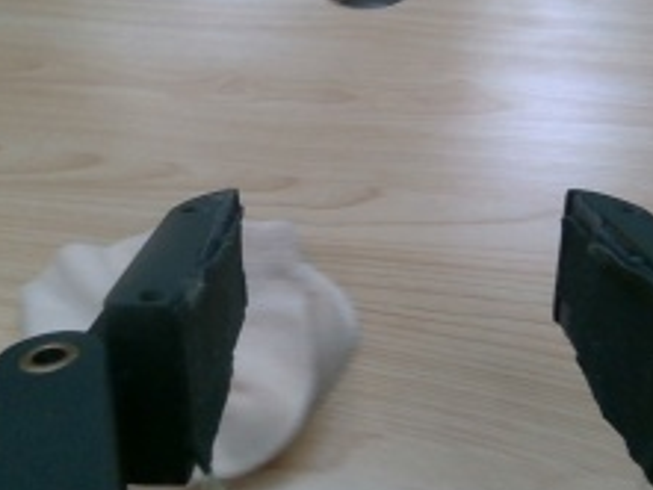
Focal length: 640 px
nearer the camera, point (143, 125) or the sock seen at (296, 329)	The sock seen at (296, 329).
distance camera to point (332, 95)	28.8 cm.
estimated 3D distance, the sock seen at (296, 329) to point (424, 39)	17.8 cm.
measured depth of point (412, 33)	31.9 cm.
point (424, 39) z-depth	31.4 cm.
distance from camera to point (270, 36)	32.6 cm.
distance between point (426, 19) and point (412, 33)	1.6 cm.
